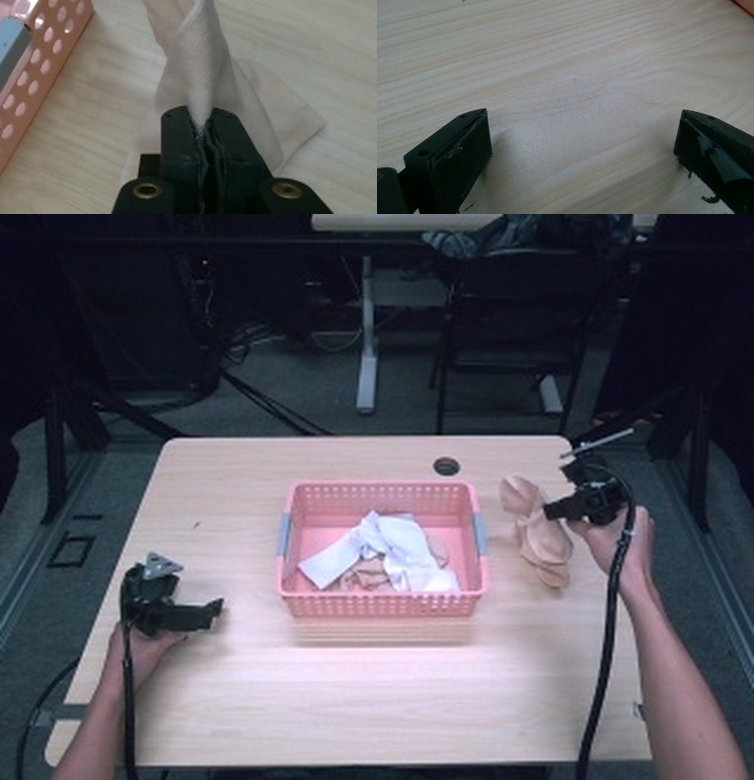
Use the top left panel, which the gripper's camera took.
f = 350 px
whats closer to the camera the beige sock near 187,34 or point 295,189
point 295,189

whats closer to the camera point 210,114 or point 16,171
point 210,114

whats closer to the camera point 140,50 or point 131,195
point 131,195

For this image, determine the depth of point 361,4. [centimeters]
25.0

